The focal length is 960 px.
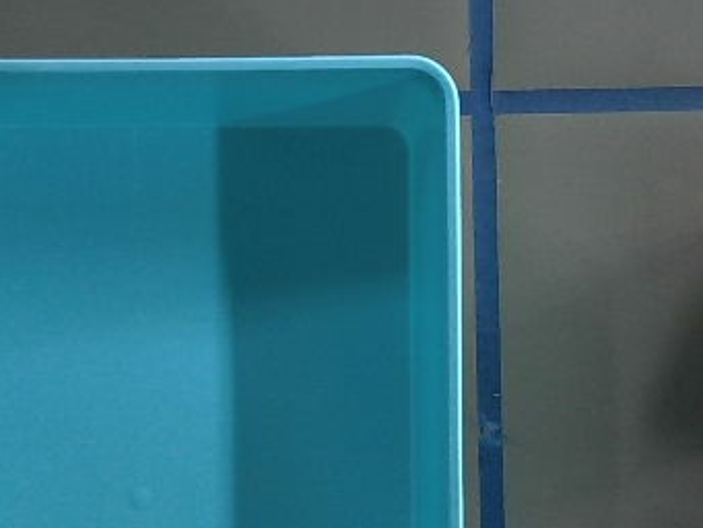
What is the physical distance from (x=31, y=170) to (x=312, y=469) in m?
0.167

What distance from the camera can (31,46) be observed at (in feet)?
1.295

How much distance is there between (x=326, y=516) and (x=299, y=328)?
0.254ft

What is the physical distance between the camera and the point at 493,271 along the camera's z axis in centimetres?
39.5

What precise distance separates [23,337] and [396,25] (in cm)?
19.8

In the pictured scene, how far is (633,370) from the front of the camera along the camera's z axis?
1.297 ft

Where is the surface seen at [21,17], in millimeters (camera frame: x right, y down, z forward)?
(-135, -101, 394)

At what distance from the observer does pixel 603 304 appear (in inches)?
15.53

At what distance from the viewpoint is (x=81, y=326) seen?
397 mm

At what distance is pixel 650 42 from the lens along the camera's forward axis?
390mm

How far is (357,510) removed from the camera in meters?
0.398

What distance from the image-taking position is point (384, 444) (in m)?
0.397

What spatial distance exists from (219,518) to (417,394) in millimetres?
95

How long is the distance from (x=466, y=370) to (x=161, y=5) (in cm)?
19.6

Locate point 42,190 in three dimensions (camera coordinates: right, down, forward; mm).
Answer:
(-126, -30, 395)

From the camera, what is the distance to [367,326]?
395 millimetres

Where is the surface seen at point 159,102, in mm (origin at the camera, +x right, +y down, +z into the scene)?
(-69, -58, 344)

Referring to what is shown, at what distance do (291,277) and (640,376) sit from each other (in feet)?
0.491
